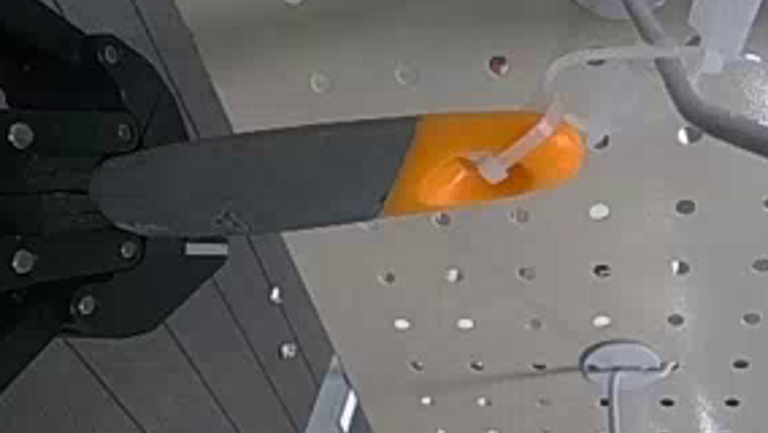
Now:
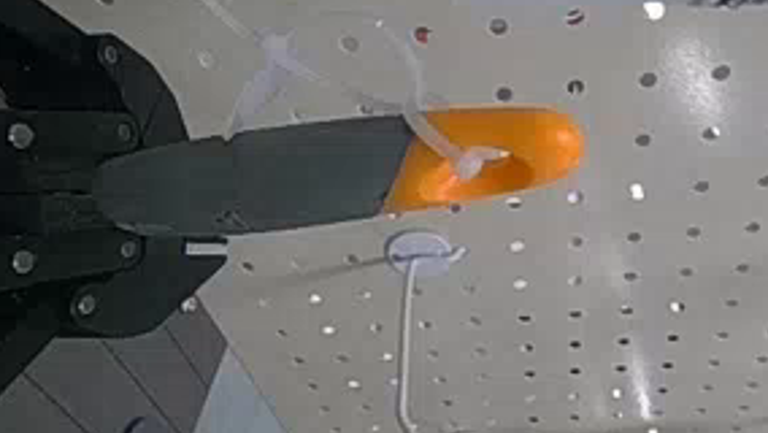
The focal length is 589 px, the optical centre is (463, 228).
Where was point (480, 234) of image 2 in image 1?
[700, 349]
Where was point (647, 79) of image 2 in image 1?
out of view
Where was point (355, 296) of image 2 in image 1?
[532, 403]
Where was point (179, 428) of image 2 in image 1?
out of view
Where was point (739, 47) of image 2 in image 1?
out of view
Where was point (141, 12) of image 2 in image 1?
[360, 96]
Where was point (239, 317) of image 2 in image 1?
[394, 414]
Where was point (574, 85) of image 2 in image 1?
out of view
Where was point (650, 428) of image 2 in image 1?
out of view
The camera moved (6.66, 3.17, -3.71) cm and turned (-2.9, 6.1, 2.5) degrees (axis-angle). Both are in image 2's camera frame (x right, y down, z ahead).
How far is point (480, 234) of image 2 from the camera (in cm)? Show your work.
Match in image 1: (700, 349)
Lens distortion: small
With the camera's turn undone = (700, 349) rotated by (2.9, -6.1, -2.5) degrees = (632, 306)
Shift in x = 632 - 480 = 152 px
Pixels from centre = 632 - 463 = 169 px
Depth = (focal length * move right - pixels from centre * move ahead) / shift = (589 * 6.66 - 169 * (-3.71)) / 152 = (3922.74 - (-626.99)) / 152 = 4549.73 / 152 = 29.9 cm
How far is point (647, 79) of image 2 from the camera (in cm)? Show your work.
Match in image 1: out of view, so can't triangulate
Depth: about 23.5 cm
